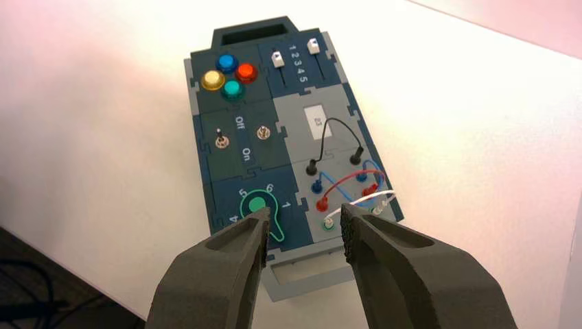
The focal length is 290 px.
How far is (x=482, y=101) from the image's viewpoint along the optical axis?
0.50m

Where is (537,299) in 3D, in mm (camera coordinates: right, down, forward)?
(330, 183, 385)

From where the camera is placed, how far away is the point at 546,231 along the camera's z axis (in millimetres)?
419

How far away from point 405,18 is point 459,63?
0.463 feet

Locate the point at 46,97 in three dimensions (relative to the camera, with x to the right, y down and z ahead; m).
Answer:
(-0.424, -0.114, 0.503)

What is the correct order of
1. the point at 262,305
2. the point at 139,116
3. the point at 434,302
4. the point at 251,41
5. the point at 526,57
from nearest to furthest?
the point at 434,302 → the point at 262,305 → the point at 251,41 → the point at 139,116 → the point at 526,57

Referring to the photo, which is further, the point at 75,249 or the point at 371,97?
the point at 371,97

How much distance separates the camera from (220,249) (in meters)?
0.09

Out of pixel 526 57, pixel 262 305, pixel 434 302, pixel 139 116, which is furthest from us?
pixel 526 57

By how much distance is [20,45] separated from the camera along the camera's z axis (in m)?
0.55

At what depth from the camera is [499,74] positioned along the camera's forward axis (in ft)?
1.73

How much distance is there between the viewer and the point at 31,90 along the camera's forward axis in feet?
1.67

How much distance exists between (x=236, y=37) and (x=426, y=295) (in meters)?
0.46

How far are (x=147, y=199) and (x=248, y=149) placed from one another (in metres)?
0.19

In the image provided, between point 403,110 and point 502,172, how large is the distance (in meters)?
0.18

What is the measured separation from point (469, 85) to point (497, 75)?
0.06m

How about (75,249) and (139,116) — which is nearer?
(75,249)

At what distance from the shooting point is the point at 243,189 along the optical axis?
350 millimetres

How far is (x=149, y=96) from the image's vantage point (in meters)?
0.51

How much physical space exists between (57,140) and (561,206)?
79.4 centimetres

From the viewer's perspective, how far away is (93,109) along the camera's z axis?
1.624ft

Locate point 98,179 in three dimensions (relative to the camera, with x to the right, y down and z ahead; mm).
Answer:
(-294, 26, 446)

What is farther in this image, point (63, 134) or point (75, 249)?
point (63, 134)
